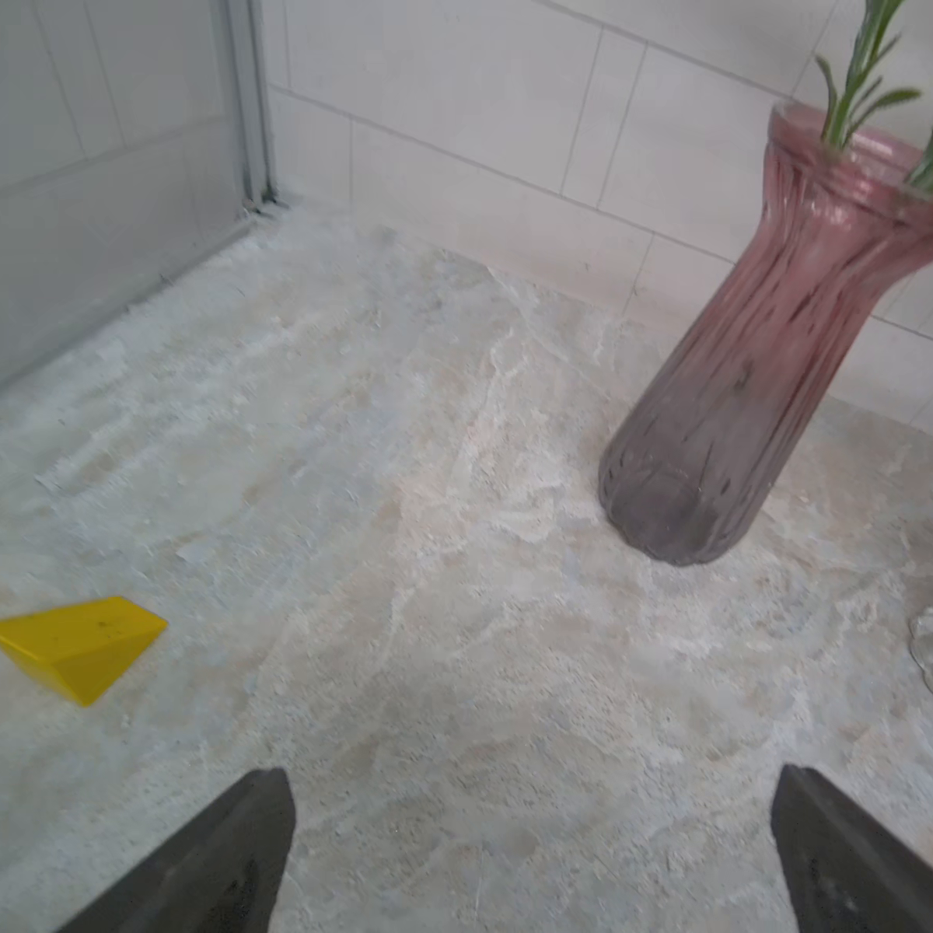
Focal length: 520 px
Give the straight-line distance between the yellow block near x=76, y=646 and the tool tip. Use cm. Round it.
About 20 cm

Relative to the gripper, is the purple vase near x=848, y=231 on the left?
Nope

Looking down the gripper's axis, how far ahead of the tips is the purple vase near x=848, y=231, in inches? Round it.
About 7 in

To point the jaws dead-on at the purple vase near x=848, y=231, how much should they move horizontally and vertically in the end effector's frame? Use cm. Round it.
Right by 13 cm, up by 8 cm

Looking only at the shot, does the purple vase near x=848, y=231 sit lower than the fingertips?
Nope

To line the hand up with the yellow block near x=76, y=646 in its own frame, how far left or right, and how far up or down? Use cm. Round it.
Left by 17 cm, down by 5 cm

